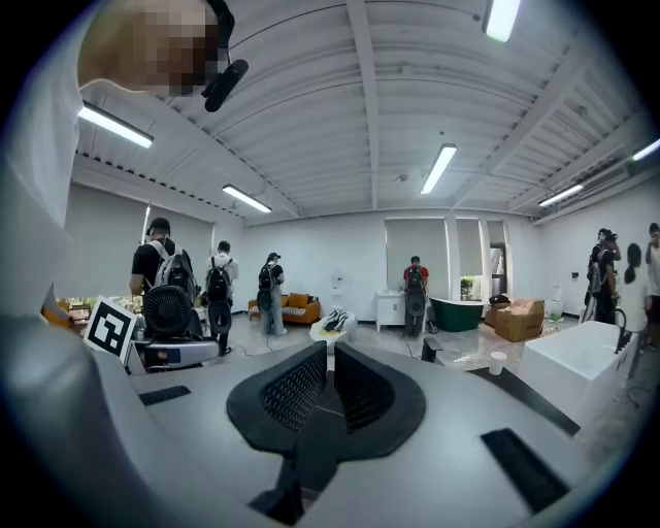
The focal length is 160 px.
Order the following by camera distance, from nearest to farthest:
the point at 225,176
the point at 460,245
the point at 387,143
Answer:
the point at 387,143 → the point at 225,176 → the point at 460,245

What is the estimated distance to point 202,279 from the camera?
307.0cm

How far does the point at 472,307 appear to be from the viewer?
2355 mm

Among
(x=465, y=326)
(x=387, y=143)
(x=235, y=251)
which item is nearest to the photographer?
(x=387, y=143)

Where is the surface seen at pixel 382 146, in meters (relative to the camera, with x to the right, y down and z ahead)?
(0.658, -1.558, 1.711)

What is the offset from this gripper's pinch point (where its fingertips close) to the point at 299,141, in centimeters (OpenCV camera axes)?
(-40.2, -160.6, 153.1)

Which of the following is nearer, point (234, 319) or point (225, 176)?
point (225, 176)

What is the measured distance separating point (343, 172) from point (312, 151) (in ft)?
2.233

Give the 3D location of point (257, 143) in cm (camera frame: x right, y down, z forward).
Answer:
(-95.5, -155.0, 157.8)

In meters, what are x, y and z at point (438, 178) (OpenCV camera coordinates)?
(1.547, -1.252, 1.830)

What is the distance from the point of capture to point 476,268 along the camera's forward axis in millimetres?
2933

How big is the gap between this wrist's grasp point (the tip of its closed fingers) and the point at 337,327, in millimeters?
2499

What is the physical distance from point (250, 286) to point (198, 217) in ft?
7.237

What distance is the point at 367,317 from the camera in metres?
3.371

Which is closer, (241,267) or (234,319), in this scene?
(234,319)

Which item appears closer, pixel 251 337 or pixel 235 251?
pixel 251 337

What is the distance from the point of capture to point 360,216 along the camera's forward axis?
140.52 inches

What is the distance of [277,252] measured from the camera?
12.899ft

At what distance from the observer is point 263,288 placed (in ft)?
8.493

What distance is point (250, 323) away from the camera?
3196 millimetres

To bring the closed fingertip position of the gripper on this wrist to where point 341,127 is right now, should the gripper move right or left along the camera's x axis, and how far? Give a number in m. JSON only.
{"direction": "right", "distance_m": 0.118}

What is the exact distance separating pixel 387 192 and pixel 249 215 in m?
3.553

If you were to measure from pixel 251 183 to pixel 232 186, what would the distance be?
12.15 inches

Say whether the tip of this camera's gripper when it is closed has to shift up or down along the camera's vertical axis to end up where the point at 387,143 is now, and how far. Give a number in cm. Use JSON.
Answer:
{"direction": "up", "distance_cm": 161.0}

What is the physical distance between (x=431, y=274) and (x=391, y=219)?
1596 millimetres

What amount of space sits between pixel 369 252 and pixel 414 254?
1.032m

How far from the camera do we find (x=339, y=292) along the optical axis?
3.330 metres
